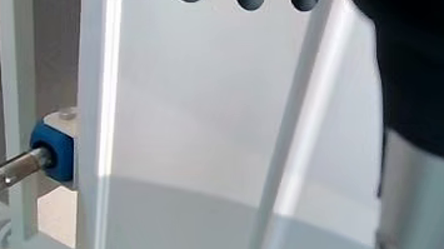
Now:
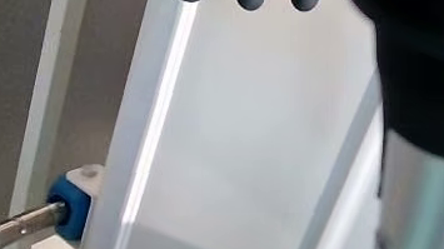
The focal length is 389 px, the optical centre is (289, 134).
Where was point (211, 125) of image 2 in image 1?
[165, 50]
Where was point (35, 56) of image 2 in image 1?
out of view
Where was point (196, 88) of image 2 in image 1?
[142, 11]
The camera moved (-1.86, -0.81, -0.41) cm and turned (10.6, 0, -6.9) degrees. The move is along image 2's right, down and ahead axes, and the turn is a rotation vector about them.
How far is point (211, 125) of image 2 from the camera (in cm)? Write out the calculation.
Match in image 1: (165, 50)
Lens distortion: small
Without the rotation = (165, 50) rotated by (-10.6, 0, 6.9) degrees = (175, 109)
Disparity in x = 175 − 211 = -36 px
Pixels from centre = 175 − 289 = -114 px
Depth = (focal length × move right − pixels from centre × move ahead) / disparity = (389 × (-1.86) − (-114) × (-0.41)) / (-36) = (-723.54 − 46.74) / (-36) = -770.28 / (-36) = 21.4 cm
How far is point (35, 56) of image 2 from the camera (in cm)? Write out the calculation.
Match in image 1: out of view, so can't triangulate
Depth by eye ≈ 60.5 cm
